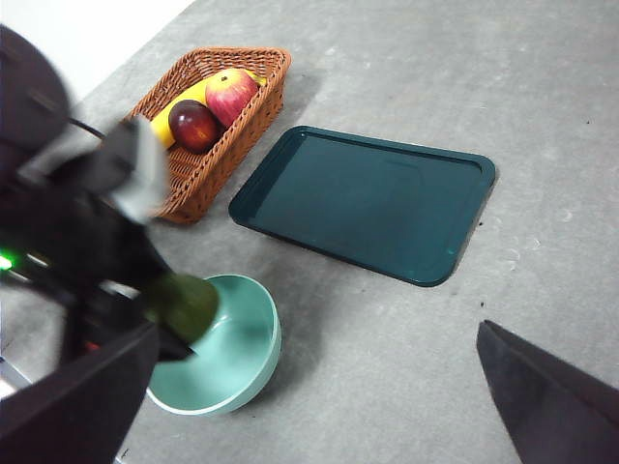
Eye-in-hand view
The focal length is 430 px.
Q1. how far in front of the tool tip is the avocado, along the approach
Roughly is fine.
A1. 6 inches or so.

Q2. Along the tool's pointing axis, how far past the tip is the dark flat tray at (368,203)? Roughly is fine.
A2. Close to 13 inches.

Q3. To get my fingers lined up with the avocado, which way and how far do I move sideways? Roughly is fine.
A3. It's 4 inches to the left.

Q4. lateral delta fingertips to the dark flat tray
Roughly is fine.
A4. Estimate: 2 inches to the right.

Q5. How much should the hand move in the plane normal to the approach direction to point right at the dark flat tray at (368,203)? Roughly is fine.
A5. You'd move 2 inches to the right and 3 inches down.

